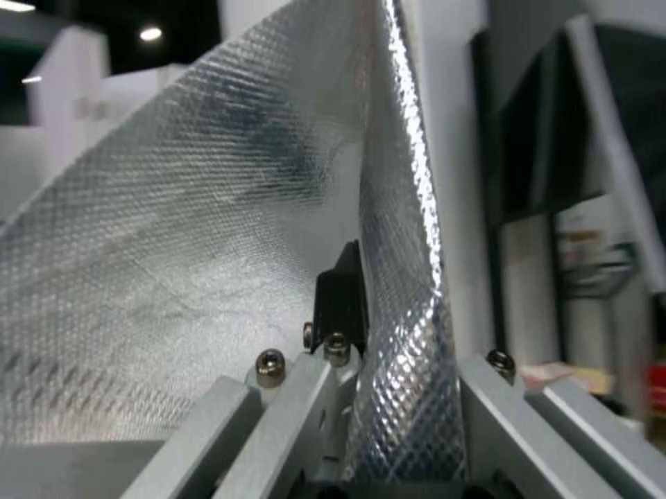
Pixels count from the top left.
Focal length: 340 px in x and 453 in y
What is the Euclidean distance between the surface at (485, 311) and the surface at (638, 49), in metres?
0.623
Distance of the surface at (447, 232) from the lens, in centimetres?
98.6
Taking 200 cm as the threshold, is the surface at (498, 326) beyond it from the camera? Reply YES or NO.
NO
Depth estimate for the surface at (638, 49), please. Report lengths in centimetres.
76.2
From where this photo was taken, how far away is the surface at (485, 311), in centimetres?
108.0
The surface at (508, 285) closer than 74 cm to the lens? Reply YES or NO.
NO
